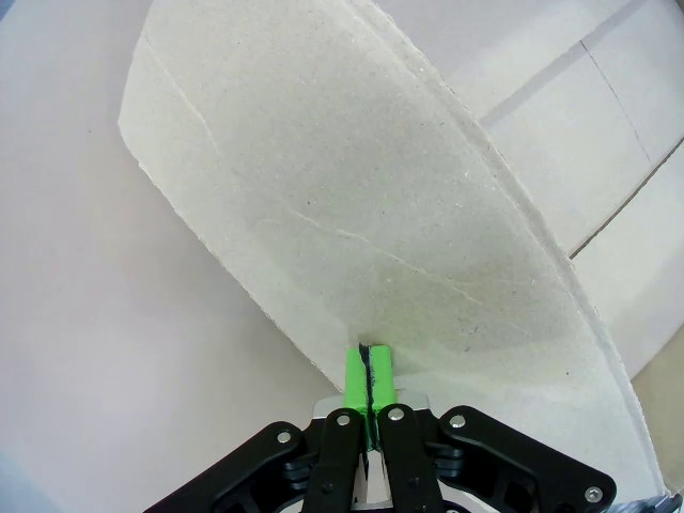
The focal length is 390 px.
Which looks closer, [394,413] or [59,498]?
[394,413]

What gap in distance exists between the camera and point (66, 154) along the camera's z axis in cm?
18.2

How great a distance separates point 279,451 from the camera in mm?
90

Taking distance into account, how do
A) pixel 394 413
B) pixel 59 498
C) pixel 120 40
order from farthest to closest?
pixel 59 498
pixel 120 40
pixel 394 413

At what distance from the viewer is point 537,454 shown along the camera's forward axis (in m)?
0.079

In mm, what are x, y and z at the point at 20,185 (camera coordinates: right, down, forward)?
(-207, -49, 185)

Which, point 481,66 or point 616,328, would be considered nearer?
point 481,66

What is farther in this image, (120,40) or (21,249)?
(21,249)

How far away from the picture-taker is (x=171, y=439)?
0.228 meters

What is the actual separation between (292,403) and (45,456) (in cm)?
25.5

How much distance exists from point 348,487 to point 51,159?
0.235 metres

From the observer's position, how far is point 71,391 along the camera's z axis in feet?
0.725

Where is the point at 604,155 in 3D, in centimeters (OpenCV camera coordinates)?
(15.4, -6.2, 18.4)

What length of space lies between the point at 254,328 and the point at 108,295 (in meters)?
0.093

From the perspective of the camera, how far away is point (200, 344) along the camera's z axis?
210mm

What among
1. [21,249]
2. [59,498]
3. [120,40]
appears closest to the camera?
[120,40]

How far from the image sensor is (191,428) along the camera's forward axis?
225 mm

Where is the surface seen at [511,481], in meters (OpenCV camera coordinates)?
(0.042, 0.055, 0.079)

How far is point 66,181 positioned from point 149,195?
61 millimetres

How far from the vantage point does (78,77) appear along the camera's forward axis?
0.171 meters

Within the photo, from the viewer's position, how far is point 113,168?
18.5 centimetres

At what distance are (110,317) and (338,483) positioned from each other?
19.2 cm

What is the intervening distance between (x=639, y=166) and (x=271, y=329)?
0.244m
